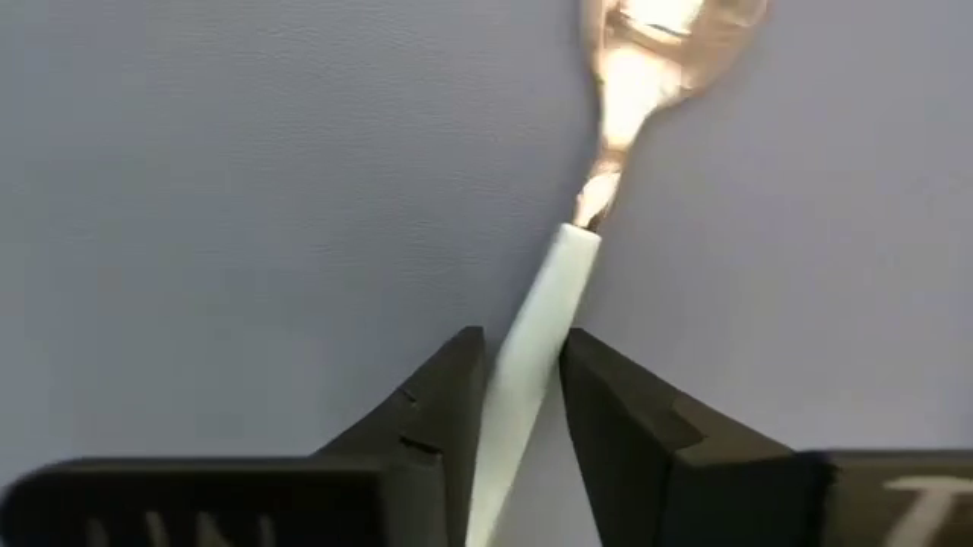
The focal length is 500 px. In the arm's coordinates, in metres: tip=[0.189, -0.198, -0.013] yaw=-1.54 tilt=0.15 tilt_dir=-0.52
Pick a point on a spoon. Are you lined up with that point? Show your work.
Spoon: at (561, 281)
Where the gripper would land: (533, 357)
Gap right in the image ~ 0.004 m
Gap up in the image ~ 0.020 m
Image right, in the arm's axes = (cos(yaw), sin(yaw)) = (cos(-1.54), sin(-1.54)) = (0.031, -1.000)
Image up, in the arm's axes = (-sin(yaw), cos(yaw)) = (1.000, 0.031)
Move = gap right * image right + gap up * image up = 0.004 * (0.031, -1.000) + 0.020 * (1.000, 0.031) = (0.020, -0.003) m
New position = tip + move = (0.189, -0.198) + (0.020, -0.003) = (0.209, -0.201) m
Distance to move = sqrt(0.020**2 + (-0.003)**2) = 0.02022 m
Lined up (within 0.02 m)? 0.02022 >= 0.02, so no
